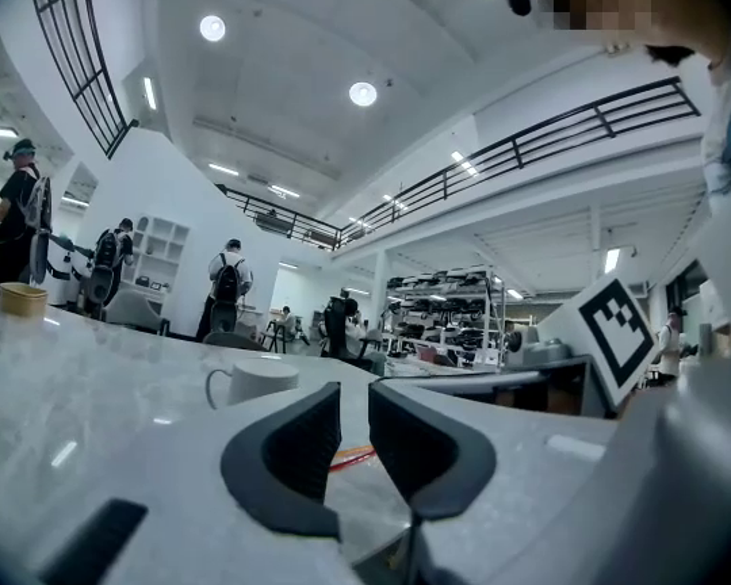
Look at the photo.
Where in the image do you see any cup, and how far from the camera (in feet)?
[251, 383], 0.6 ft
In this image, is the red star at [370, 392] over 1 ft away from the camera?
I'd need a view that shows the red star, and this one doesn't.
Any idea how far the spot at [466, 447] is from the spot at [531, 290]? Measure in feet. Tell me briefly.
23.6 ft or so.
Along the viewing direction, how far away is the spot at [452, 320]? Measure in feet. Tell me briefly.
Around 9.3 ft.
